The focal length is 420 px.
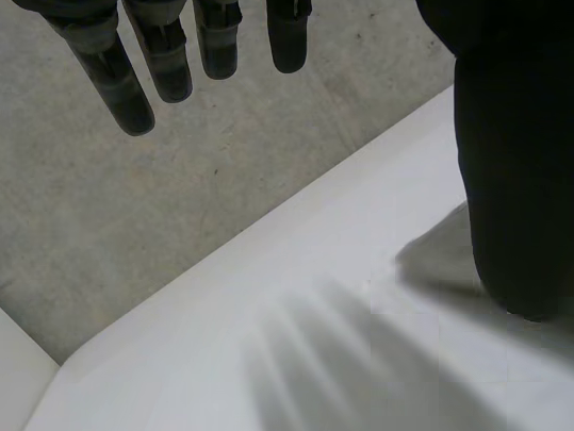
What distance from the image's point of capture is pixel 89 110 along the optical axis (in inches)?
23.28

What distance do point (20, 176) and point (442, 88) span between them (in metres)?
0.66

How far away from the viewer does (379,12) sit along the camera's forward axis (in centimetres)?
67.1

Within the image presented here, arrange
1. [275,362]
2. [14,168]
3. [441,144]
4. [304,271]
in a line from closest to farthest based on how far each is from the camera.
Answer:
1. [275,362]
2. [304,271]
3. [441,144]
4. [14,168]

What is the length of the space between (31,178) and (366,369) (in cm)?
55.2

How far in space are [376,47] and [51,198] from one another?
54.1cm

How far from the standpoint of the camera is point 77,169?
598 mm

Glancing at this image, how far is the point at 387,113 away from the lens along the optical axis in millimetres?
698

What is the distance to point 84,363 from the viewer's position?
21.21 inches

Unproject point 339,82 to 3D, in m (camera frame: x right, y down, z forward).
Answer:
(0.084, -0.212, 0.671)

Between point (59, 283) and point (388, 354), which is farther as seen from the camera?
point (59, 283)

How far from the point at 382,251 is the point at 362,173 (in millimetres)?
236

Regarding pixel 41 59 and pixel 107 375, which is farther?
pixel 41 59

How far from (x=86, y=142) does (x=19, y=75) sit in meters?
0.11

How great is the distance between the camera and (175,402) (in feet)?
0.99

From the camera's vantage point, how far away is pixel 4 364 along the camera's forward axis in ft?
1.71

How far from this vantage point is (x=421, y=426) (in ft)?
0.58

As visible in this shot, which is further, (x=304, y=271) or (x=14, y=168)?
(x=14, y=168)

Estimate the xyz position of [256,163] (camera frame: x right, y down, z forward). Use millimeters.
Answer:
(-47, -81, 657)

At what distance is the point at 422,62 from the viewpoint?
2.298 ft

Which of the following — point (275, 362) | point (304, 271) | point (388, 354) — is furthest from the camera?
point (304, 271)

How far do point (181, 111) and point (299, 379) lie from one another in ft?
1.56

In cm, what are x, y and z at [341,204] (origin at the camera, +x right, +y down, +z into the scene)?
(6.5, -1.2, 49.7)
